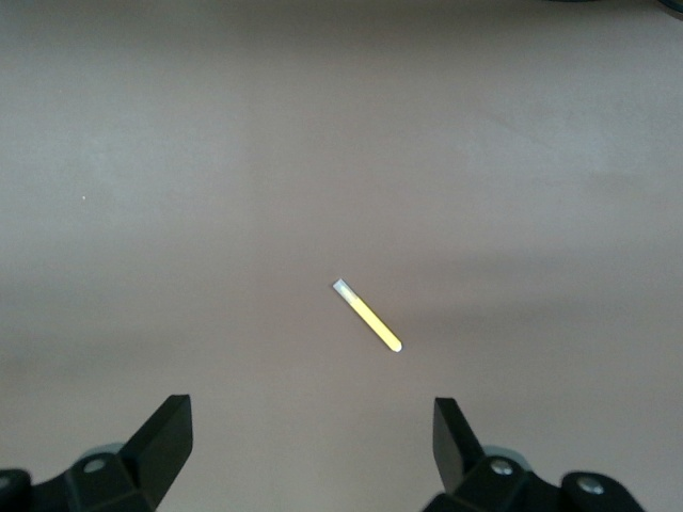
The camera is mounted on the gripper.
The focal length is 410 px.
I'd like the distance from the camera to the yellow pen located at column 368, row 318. It's 57.5 cm away.
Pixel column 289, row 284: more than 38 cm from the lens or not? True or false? True.
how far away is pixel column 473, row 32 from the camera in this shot That's 53.4 cm.
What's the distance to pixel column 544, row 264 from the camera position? It's roughly 58.5 cm from the lens.
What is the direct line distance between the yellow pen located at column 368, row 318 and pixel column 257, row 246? About 18.1 cm, straight-line.
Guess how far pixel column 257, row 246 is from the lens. Estimated at 55.8 cm.
